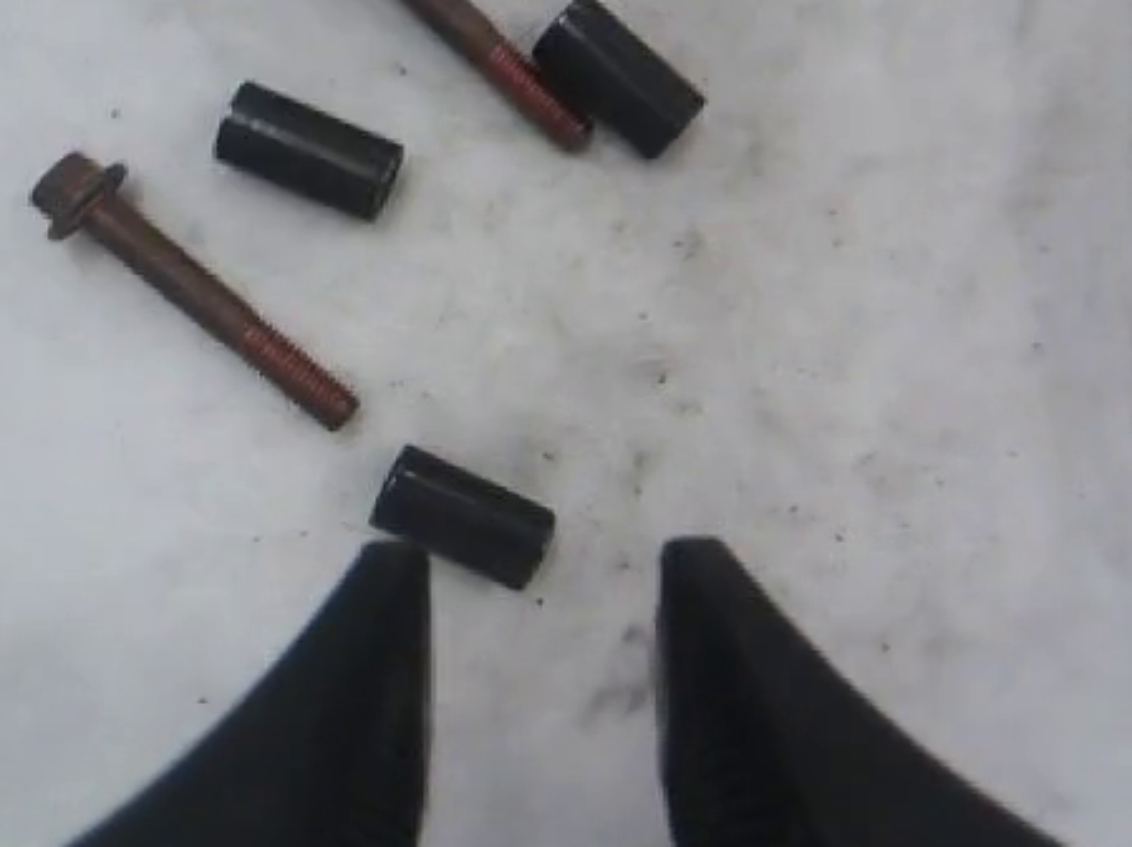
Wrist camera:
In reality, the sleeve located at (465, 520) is 0.017 meters wide.
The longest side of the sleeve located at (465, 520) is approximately 0.035 meters.
